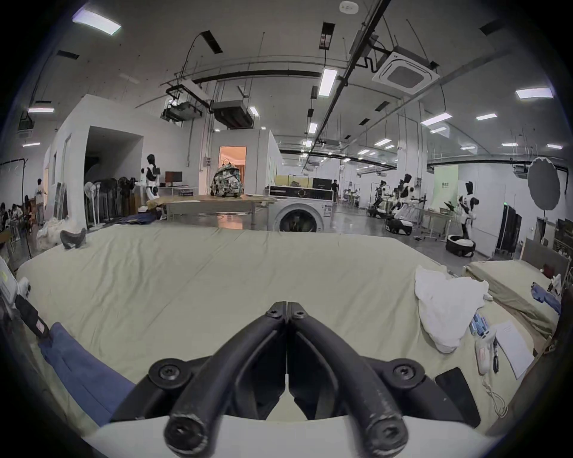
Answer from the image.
(1) From where this photo was taken, how far away is pixel (158, 334)? Reply in plain English.
Solution: Pixel (158, 334) has a depth from the camera of 0.2 metres.
(2) Please report the distance between the lens and pixel (380, 199). Reply in plain English.
Solution: The distance from the camera to pixel (380, 199) is 6.1 metres.
(3) Camera-to-pixel (278, 88) range? Reply in plain English.
Solution: The camera sees pixel (278, 88) at a depth of 5.4 metres.
(4) how far pixel (278, 88) from pixel (380, 199)
Reply in plain English.
Solution: Going straight from pixel (278, 88) to pixel (380, 199) covers 6.2 metres.
(5) I need the actual distance from pixel (362, 91) to pixel (166, 348), not the on-screen one. Reply in plain English.
Solution: A straight line from pixel (362, 91) to pixel (166, 348) would be 8.1 metres long.
